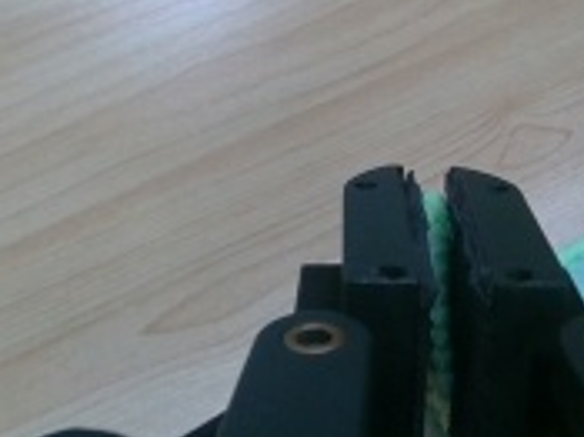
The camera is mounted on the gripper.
(1) Where along the depth axis is the spot at pixel (45, 121), counting from the camera in mm?
Solution: roughly 253 mm
(2) The spot at pixel (392, 435): less than 200 mm from camera?
Solution: yep
(3) Of the two, the spot at pixel (128, 298) and the spot at pixel (548, 255), which one is farther back?
Solution: the spot at pixel (128, 298)
(4) Is it the case that the spot at pixel (312, 328) lies farther from the camera than the spot at pixel (88, 198)?
Solution: nope
